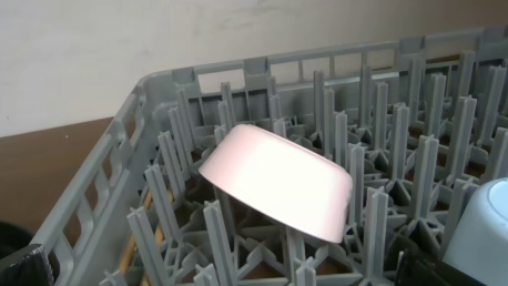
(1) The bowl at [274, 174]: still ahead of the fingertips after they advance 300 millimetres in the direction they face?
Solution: Nope.
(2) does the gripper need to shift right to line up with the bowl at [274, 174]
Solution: Yep.
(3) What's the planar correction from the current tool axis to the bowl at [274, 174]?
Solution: 36 millimetres to the right, 54 millimetres down.
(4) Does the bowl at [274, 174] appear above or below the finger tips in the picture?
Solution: Above.
